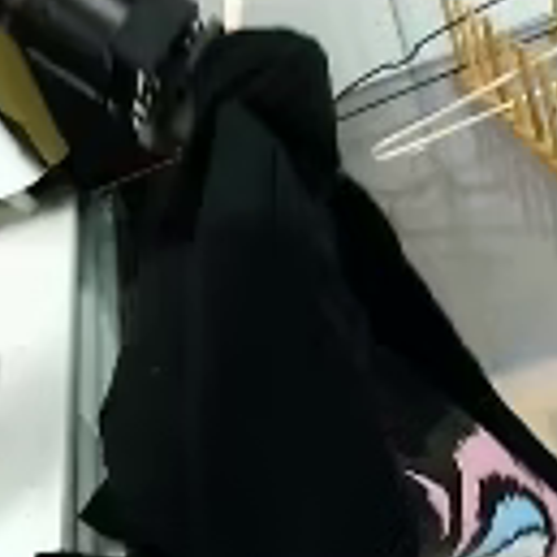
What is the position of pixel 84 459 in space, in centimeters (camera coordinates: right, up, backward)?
(-14.4, -13.4, -72.0)

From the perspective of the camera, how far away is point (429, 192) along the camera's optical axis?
0.872 meters

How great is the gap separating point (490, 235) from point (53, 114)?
0.490 metres

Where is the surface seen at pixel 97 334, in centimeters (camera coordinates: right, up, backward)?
(-16.0, -4.9, -86.6)

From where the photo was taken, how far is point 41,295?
942 mm

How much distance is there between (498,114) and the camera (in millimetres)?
941

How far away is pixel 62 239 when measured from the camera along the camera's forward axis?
1.028m

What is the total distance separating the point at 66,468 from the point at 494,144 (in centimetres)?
47.0

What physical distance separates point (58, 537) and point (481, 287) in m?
0.348

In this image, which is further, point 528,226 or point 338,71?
point 338,71

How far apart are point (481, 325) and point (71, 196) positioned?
57.4 centimetres

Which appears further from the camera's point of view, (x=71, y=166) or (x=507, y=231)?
(x=71, y=166)

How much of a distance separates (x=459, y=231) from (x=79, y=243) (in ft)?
1.348

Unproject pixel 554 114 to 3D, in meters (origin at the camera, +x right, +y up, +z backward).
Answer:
(0.230, 0.135, -0.860)

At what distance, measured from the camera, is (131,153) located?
1.054 metres

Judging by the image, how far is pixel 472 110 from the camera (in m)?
0.972

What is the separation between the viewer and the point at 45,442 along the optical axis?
738 millimetres

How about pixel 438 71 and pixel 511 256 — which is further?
pixel 438 71

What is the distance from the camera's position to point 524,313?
2.255 feet

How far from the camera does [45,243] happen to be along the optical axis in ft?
3.402

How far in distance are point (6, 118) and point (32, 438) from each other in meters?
0.426
